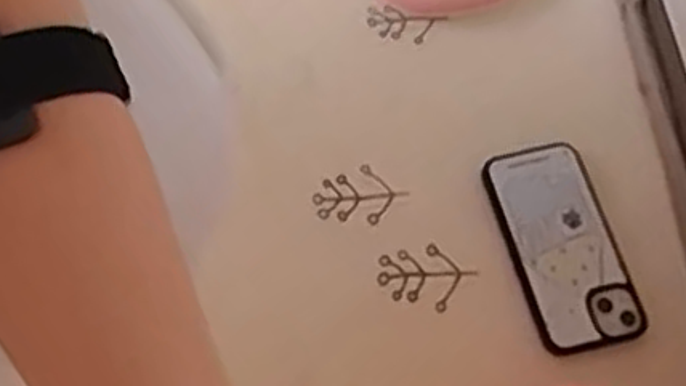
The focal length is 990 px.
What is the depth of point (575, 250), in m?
0.71
